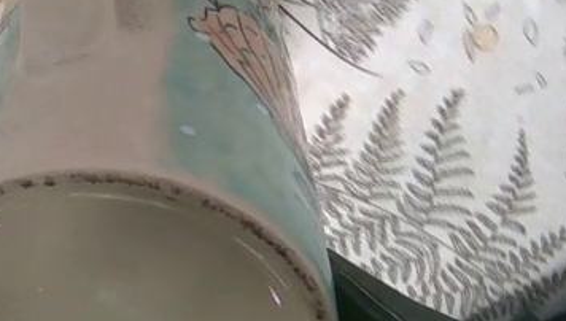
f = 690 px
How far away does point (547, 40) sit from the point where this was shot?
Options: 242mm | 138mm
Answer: 242mm
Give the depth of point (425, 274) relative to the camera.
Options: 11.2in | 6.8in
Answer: 11.2in
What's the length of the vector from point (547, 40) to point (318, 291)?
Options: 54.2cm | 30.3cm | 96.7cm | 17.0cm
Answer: 17.0cm
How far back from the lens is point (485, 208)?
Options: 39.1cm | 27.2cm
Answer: 27.2cm
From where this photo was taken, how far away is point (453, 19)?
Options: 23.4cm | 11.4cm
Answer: 23.4cm
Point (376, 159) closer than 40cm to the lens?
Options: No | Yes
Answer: Yes
